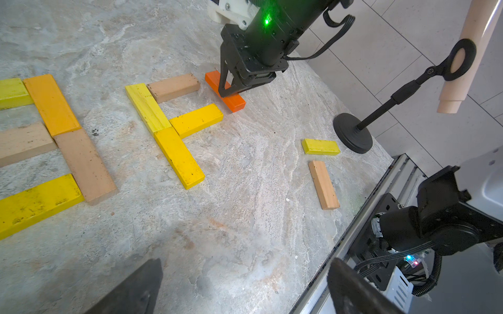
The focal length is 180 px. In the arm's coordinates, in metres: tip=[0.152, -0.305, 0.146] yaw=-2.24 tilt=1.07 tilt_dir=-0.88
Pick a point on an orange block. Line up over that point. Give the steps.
Orange block: at (234, 101)
Going straight down, the gripper lands at: (201, 274)
Gap right in the picture ≈ 0.023 m
Gap up in the picture ≈ 0.258 m
Picture right, in the arm's axes = (cos(yaw), sin(yaw)) = (cos(-2.24), sin(-2.24)) = (-0.620, -0.784)
Picture up, in the arm's axes = (-sin(yaw), cos(yaw)) = (0.784, -0.620)
Move = gap right × picture right + gap up × picture up = 0.023 × (-0.620, -0.784) + 0.258 × (0.784, -0.620) = (0.188, -0.178) m
Target = tip + move = (0.152, -0.305) + (0.188, -0.178) = (0.340, -0.483) m
Length of the move = √(0.188² + (-0.178)²) = 0.259 m
Lined up before moving (within 0.02 m)? 0.259 ≥ 0.02, so no
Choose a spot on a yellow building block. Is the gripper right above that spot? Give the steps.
Yellow building block: at (191, 122)
Going straight down, the gripper lands at: (201, 274)
Gap right in the picture ≈ -0.045 m
Gap up in the picture ≈ 0.195 m
Picture right, in the arm's axes = (cos(yaw), sin(yaw)) = (cos(-2.24), sin(-2.24)) = (-0.620, -0.784)
Picture up, in the arm's axes = (-sin(yaw), cos(yaw)) = (0.784, -0.620)
Move = gap right × picture right + gap up × picture up = -0.045 × (-0.620, -0.784) + 0.195 × (0.784, -0.620) = (0.181, -0.086) m
Target = tip + move = (0.152, -0.305) + (0.181, -0.086) = (0.333, -0.391) m
Length of the move = √(0.181² + (-0.086)²) = 0.200 m
Lined up (within 0.02 m)? 0.200 ≥ 0.02, so no
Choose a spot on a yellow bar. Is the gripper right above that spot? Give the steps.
Yellow bar: at (149, 110)
Going straight down, the gripper lands at: (201, 274)
Gap right in the picture ≈ -0.106 m
Gap up in the picture ≈ 0.197 m
Picture right, in the arm's axes = (cos(yaw), sin(yaw)) = (cos(-2.24), sin(-2.24)) = (-0.620, -0.784)
Picture up, in the arm's axes = (-sin(yaw), cos(yaw)) = (0.784, -0.620)
Move = gap right × picture right + gap up × picture up = -0.106 × (-0.620, -0.784) + 0.197 × (0.784, -0.620) = (0.220, -0.039) m
Target = tip + move = (0.152, -0.305) + (0.220, -0.039) = (0.372, -0.344) m
Length of the move = √(0.220² + (-0.039)²) = 0.223 m
Lined up (within 0.02 m)? 0.223 ≥ 0.02, so no
